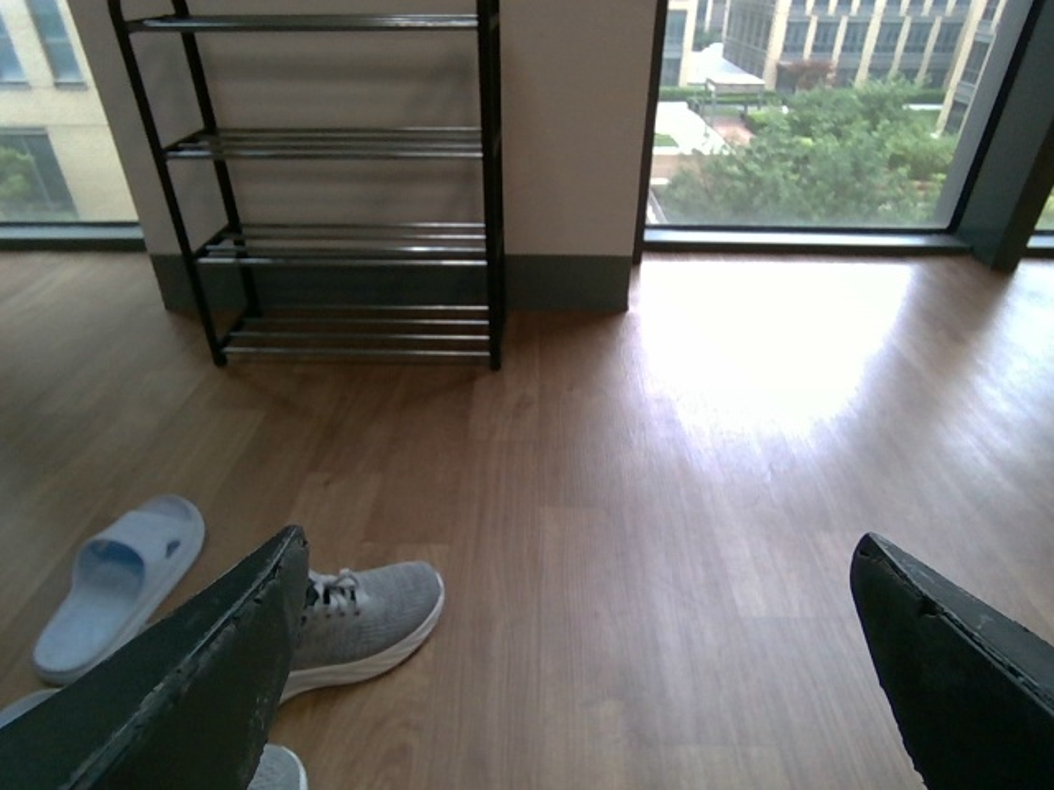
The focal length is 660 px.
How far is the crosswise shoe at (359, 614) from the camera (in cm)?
58.6
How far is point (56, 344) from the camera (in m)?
1.175
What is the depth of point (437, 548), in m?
0.756
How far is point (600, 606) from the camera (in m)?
0.687
